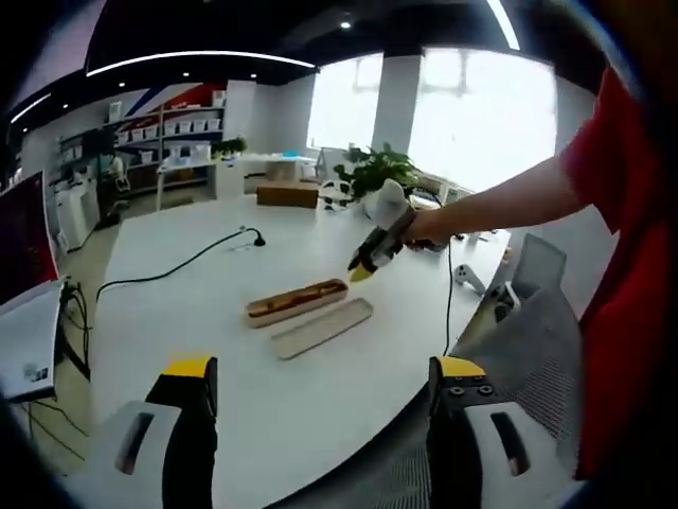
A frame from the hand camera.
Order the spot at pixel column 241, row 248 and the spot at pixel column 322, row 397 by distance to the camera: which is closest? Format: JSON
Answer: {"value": "spot at pixel column 322, row 397"}
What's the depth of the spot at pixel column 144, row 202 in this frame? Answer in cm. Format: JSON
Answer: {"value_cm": 325.9}
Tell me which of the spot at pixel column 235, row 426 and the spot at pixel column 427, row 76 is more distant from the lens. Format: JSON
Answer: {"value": "spot at pixel column 427, row 76"}
